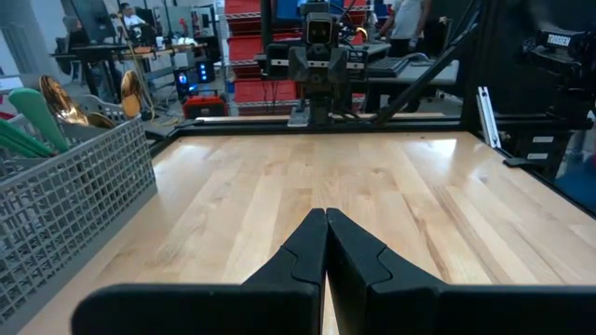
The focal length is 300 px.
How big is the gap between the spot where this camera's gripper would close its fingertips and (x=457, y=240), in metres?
0.31

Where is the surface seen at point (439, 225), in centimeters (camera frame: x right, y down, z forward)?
(17.5, 7.0, 38.0)

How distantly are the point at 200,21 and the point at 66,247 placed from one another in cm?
422.3

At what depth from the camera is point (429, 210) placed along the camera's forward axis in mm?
409

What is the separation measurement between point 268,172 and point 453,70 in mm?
557

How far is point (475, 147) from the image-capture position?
60.0 centimetres

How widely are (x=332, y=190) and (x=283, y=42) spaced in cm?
30.1

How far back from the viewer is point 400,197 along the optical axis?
0.45m

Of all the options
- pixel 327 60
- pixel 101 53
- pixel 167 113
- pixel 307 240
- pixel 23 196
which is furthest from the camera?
pixel 167 113

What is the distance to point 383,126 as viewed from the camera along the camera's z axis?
2.365 ft

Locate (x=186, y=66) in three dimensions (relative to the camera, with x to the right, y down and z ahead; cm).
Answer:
(-142.7, -130.7, 376.6)

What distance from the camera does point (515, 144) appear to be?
2.121ft

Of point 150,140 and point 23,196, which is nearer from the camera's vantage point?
point 23,196

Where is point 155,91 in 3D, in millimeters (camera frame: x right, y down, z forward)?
(-1858, -1011, 3834)

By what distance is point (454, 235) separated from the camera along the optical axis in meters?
0.36

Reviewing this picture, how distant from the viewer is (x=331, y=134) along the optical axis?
717mm

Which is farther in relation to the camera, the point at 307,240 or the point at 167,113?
the point at 167,113

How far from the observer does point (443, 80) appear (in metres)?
0.78

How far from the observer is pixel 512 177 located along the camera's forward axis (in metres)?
0.48

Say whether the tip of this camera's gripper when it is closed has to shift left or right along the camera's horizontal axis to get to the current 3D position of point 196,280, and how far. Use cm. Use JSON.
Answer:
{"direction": "left", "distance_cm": 12.3}

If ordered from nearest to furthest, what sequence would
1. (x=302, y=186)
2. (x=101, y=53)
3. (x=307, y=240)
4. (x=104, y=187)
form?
(x=307, y=240), (x=104, y=187), (x=302, y=186), (x=101, y=53)

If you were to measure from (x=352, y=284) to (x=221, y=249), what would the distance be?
31.9cm

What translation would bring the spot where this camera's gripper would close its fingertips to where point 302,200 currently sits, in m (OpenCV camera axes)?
(-0.008, 0.026, 0.346)

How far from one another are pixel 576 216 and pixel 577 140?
36.4 centimetres

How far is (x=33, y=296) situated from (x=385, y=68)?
1035mm

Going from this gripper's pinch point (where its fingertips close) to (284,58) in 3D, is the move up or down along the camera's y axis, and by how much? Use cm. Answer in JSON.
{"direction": "up", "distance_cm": 23.1}

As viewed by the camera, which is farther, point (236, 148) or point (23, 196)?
point (236, 148)
